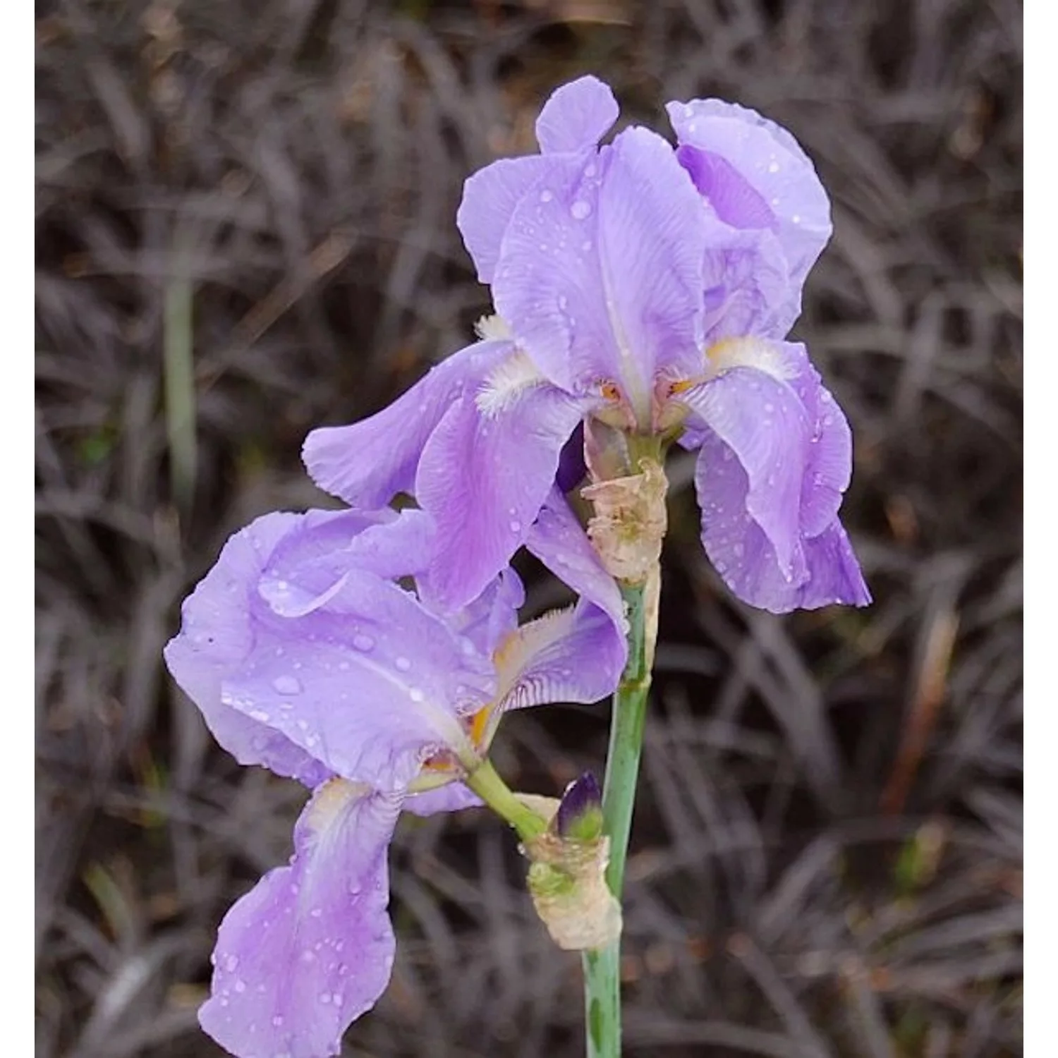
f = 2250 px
Can the hand, opened 0.1 m, get around the upright standard petal at pixel (x=607, y=270)? Return a boolean.
True
the unopened iris bud at pixel (x=573, y=872) how wide
Around 0.018 m
What is the true 3D distance from the upright standard petal at pixel (x=607, y=270) to the unopened iris bud at pixel (x=573, y=872)?
Around 0.144 m
What length does the unopened iris bud at pixel (x=573, y=872) have?
Around 0.040 m
the depth at the upright standard petal at pixel (x=607, y=270)?
Around 0.534 m
